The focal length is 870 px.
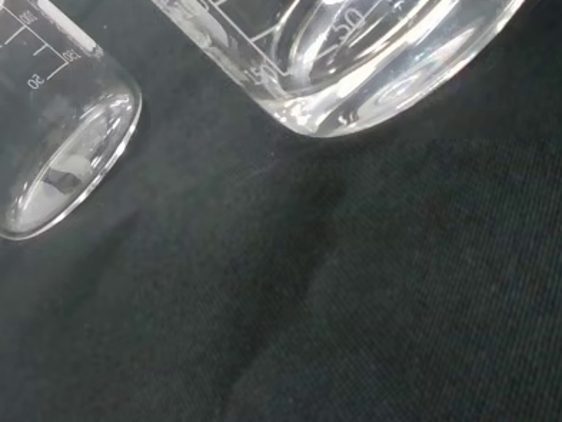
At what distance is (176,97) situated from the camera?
23.8 cm

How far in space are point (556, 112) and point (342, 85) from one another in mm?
39

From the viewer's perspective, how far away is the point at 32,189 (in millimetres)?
242

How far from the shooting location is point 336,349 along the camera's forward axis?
0.399 ft

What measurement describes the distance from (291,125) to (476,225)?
5.5cm

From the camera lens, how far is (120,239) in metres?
0.200

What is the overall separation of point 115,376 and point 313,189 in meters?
0.050

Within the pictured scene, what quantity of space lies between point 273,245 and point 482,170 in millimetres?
41

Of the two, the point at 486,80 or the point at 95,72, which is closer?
the point at 486,80

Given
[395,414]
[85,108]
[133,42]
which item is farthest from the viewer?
[133,42]

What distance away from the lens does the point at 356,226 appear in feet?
0.451

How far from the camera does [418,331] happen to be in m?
0.114

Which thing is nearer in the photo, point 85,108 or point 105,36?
point 85,108

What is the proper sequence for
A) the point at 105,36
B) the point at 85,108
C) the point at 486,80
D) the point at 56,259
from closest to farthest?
the point at 486,80
the point at 56,259
the point at 85,108
the point at 105,36

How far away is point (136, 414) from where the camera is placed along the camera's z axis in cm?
14.7

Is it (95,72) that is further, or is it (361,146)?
(95,72)

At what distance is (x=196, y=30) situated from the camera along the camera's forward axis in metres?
0.152

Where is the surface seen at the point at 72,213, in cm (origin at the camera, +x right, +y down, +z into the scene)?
(-5.7, 0.1, 23.7)

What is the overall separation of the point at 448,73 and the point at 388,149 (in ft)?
0.052

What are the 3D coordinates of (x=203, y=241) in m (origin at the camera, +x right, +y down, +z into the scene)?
(-0.015, 0.006, 0.170)

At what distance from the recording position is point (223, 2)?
0.143m

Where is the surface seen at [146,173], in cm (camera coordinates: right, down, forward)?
(-3.4, -0.9, 21.6)
